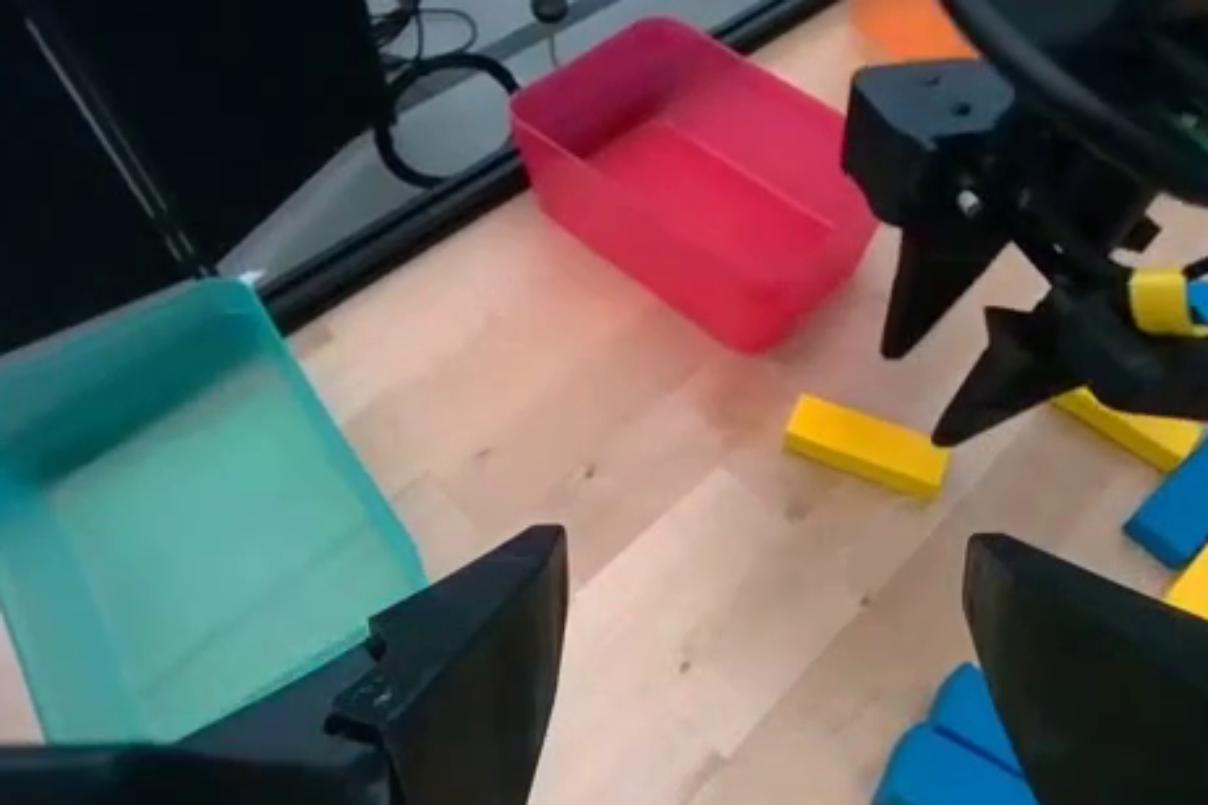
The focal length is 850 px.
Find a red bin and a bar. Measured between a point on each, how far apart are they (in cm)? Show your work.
Red bin: pixel (694, 173), depth: about 51.2 cm
Bar: pixel (866, 443), depth: about 39.9 cm
Gap across the image: about 17.9 cm
Depth gap = 51.2 - 39.9 = 11.3 cm
Total distance = sqrt(gap across the image^2 + depth gap^2) = sqrt(17.9^2 + 11.3^2) = 21.2 cm
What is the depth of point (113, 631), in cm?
34.8
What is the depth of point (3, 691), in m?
0.33
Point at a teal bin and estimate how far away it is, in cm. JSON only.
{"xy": [158, 526], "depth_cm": 37.2}
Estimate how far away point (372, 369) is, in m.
0.42
